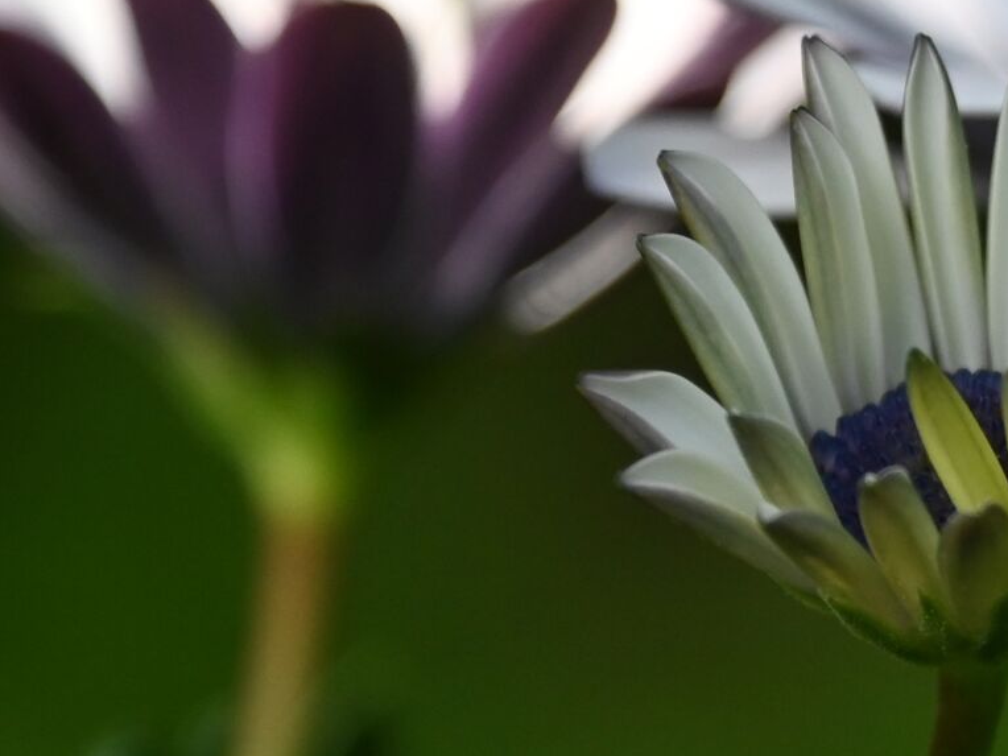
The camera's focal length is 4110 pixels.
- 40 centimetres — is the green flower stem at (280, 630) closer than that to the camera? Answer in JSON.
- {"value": true}
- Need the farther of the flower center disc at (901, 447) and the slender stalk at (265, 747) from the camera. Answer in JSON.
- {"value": "slender stalk"}
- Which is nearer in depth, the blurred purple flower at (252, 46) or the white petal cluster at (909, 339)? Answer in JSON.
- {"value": "white petal cluster"}
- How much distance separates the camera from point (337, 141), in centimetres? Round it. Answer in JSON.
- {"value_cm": 22}
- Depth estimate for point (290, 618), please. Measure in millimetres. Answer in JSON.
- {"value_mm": 231}
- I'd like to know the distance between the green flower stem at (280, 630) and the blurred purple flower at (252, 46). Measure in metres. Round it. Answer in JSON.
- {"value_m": 0.03}
